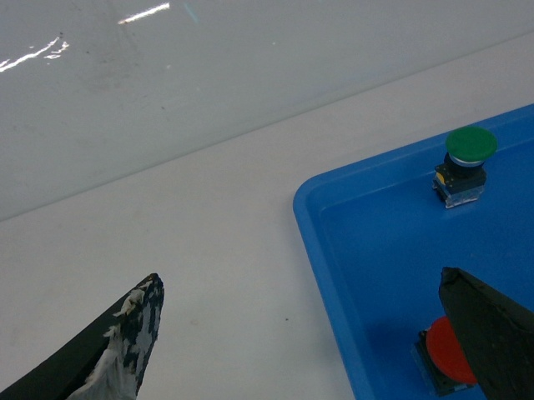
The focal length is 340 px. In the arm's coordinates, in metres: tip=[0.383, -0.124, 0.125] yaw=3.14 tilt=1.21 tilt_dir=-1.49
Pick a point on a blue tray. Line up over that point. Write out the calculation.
Blue tray: at (380, 237)
Spot straight below the gripper: below the image
Offset right in the image: about 0.052 m
Offset up in the image: about 0.138 m
Image right, in the arm's axes = (cos(yaw), sin(yaw)) = (cos(3.14), sin(3.14)) = (-1.000, 0.002)
Image up, in the arm's axes = (-sin(yaw), cos(yaw)) = (-0.002, -1.000)
Move = offset right * image right + offset up * image up = 0.052 * (-1.000, 0.002) + 0.138 * (-0.002, -1.000) = (-0.052, -0.138) m
Target = tip + move = (0.383, -0.124) + (-0.052, -0.138) = (0.331, -0.262) m
Length of the move = sqrt((-0.052)^2 + (-0.138)^2) = 0.147 m
Lined up before moving (within 0.02 m)? 0.147 >= 0.02, so no
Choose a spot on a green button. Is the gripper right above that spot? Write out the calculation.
Green button: at (470, 143)
Spot straight below the gripper: below the image
Offset right in the image: about 0.131 m
Offset up in the image: about 0.168 m
Image right, in the arm's axes = (cos(yaw), sin(yaw)) = (cos(3.14), sin(3.14)) = (-1.000, 0.002)
Image up, in the arm's axes = (-sin(yaw), cos(yaw)) = (-0.002, -1.000)
Move = offset right * image right + offset up * image up = 0.131 * (-1.000, 0.002) + 0.168 * (-0.002, -1.000) = (-0.131, -0.168) m
Target = tip + move = (0.383, -0.124) + (-0.131, -0.168) = (0.252, -0.292) m
Length of the move = sqrt((-0.131)^2 + (-0.168)^2) = 0.213 m
Lined up (within 0.02 m)? 0.213 >= 0.02, so no
